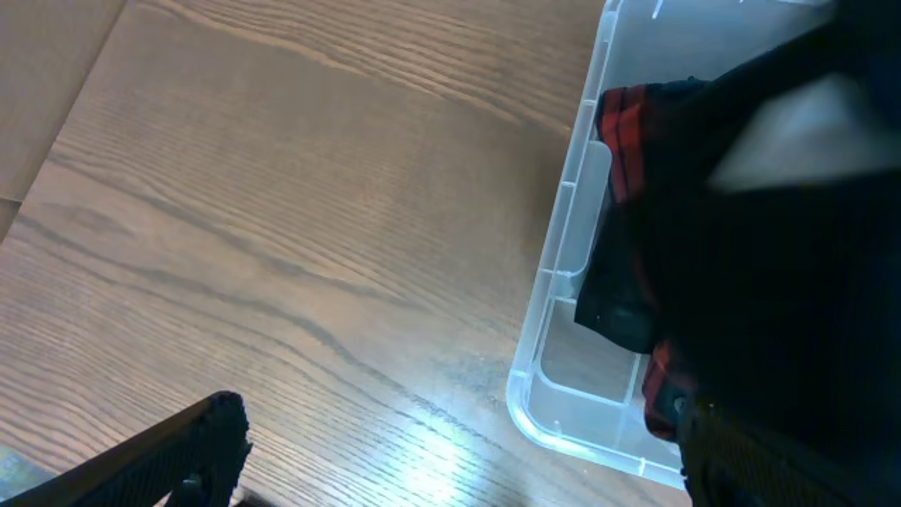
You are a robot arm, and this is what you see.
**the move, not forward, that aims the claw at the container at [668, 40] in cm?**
18.7 right and 6.6 up

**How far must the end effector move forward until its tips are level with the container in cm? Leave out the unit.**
36.9

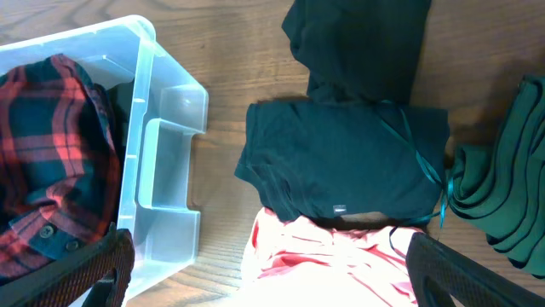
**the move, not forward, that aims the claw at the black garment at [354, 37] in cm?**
7.9 right and 6.2 up

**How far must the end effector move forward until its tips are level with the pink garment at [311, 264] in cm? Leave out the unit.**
12.3

